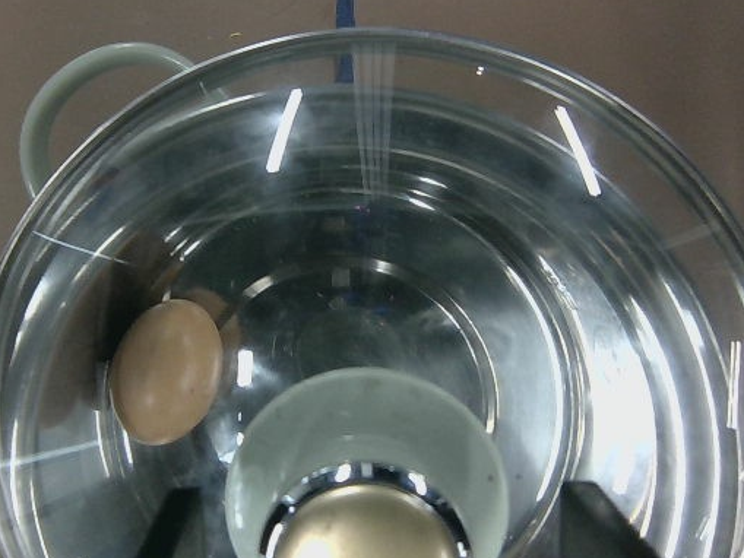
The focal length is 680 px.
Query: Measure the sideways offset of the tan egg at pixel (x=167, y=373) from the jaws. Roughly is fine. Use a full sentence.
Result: Laterally, the tan egg at pixel (x=167, y=373) lies away from the gripper tips by 7cm to the left.
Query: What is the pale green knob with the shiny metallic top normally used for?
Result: Lifting the lid
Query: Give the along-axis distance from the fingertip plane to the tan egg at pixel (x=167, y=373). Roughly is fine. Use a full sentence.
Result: The approach depth from the fingertips to the tan egg at pixel (x=167, y=373) is about 10cm.
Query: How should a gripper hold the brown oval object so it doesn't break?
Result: Gently, with a light squeeze
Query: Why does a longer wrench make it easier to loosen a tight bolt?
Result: A longer handle gives more leverage, so the same push produces more torque.
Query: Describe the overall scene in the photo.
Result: A round, clear glass lid with a pale green and metallic knob fills most of the view, covering a shiny metal pot. A brown egg can be seen through the glass on the left. The pot stands on a brown surface, with a pale green curved handle at the upper left and a strip of blue at the top.
